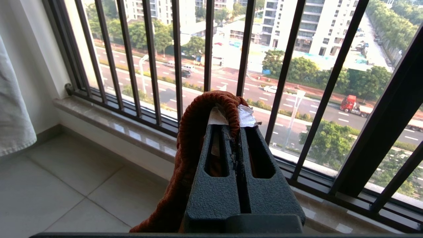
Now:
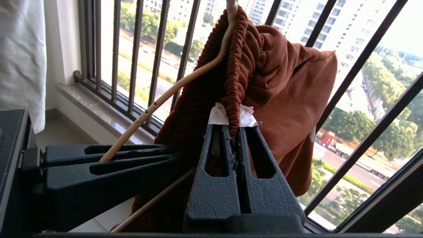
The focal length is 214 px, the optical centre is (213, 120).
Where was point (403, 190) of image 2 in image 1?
out of view
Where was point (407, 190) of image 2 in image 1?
out of view
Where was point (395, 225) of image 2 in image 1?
out of view
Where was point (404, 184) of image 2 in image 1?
out of view
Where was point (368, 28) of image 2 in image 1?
out of view
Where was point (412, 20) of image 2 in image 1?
out of view
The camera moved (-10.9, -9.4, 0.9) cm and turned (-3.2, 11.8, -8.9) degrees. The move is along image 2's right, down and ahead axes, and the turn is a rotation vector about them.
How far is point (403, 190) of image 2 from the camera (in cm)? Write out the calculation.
In image 1: out of view, so can't triangulate
Estimated depth ≈ 54.3 cm
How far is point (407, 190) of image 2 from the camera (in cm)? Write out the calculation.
In image 1: out of view, so can't triangulate
Estimated depth ≈ 54.0 cm
